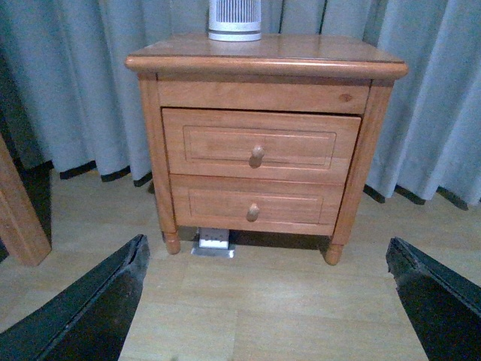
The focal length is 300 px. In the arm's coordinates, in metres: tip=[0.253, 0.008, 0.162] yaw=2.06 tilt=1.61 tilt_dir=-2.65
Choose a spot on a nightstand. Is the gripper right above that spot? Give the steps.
Nightstand: pixel (266, 63)
Spot straight below the gripper: below the image
Offset right in the image ≈ 0.030 m
Offset up in the image ≈ 0.416 m
Image right, in the arm's axes = (cos(yaw), sin(yaw)) = (cos(2.06), sin(2.06)) = (-0.470, 0.883)
Image up, in the arm's axes = (-sin(yaw), cos(yaw)) = (-0.883, -0.470)
Move = offset right × image right + offset up × image up = 0.030 × (-0.470, 0.883) + 0.416 × (-0.883, -0.470) = (-0.381, -0.169) m
New position = tip + move = (0.253, 0.008) + (-0.381, -0.169) = (-0.128, -0.161) m
Distance to move = √((-0.381)² + (-0.169)²) = 0.417 m
Lined up (within 0.02 m)? 0.417 ≥ 0.02, so no
